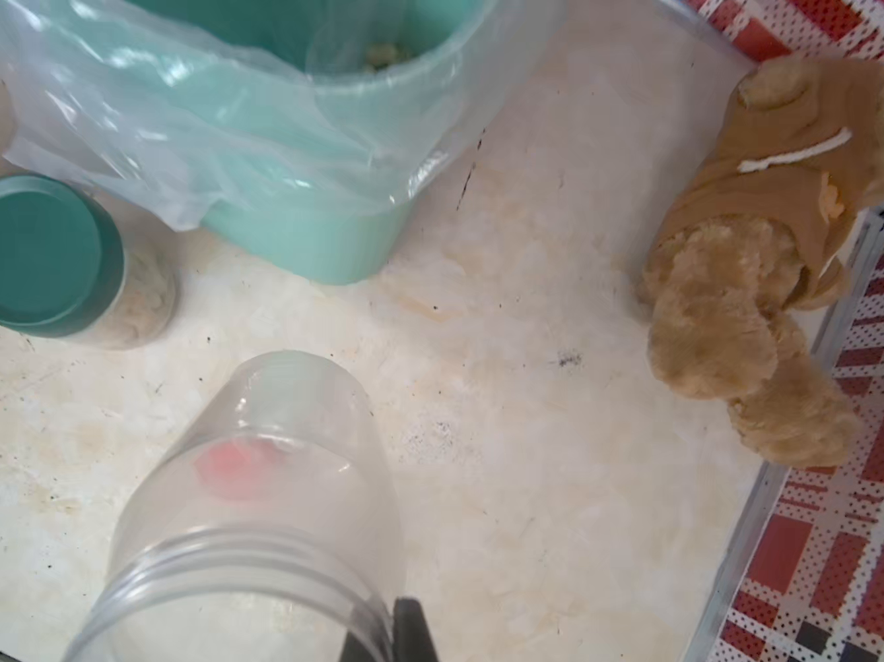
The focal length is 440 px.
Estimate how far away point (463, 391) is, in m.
0.376
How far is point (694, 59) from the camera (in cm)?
40.4
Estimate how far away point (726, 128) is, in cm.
31.4
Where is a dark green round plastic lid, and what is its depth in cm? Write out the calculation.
Location: (36, 242)
Opposite edges: (1, 324), (70, 187)
Apparent span = √((70 − 1)² + (324 − 187)²) = 153 px
True span ≈ 7.9 cm
Distance = focal length × true span / apparent span = 440 × 7.9 / 153 = 22.7 cm
